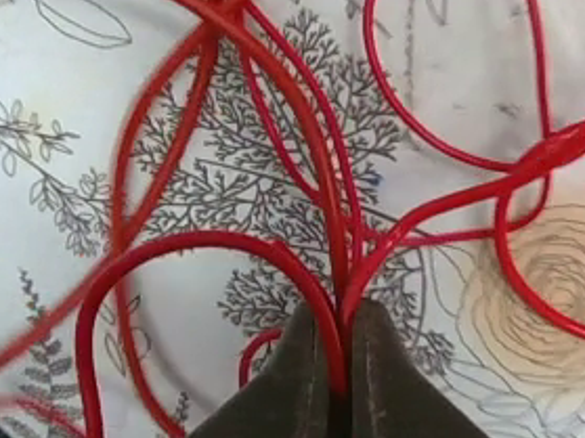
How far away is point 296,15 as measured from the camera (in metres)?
0.158

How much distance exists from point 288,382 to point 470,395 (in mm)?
78

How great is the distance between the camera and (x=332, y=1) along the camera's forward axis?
156mm

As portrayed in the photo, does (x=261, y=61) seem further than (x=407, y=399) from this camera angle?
Yes

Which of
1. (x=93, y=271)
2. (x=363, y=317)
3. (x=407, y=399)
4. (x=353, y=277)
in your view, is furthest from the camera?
(x=93, y=271)

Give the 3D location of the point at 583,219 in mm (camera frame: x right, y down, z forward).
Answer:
(57, 0, 157)

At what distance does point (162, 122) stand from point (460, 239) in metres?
0.064

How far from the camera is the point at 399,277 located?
0.545ft

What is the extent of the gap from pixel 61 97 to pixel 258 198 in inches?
1.76

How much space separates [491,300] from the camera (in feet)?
0.537

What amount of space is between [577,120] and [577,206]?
0.055ft

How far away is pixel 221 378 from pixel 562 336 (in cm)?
7.2

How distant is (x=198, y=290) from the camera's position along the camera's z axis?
0.174 m

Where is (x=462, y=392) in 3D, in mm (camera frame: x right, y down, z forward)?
(35, 36, 169)

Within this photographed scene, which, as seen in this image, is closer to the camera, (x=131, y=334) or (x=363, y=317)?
(x=363, y=317)

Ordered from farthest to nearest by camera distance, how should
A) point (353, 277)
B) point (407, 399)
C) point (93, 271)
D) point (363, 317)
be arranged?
point (93, 271), point (353, 277), point (363, 317), point (407, 399)

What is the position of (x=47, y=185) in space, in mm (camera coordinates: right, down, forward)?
(-50, -7, 174)

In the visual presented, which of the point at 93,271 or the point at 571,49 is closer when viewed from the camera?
the point at 571,49

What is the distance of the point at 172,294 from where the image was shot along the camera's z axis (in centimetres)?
17.5

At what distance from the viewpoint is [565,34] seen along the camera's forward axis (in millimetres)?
150

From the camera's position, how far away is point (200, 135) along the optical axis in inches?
6.54

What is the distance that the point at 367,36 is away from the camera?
0.512ft
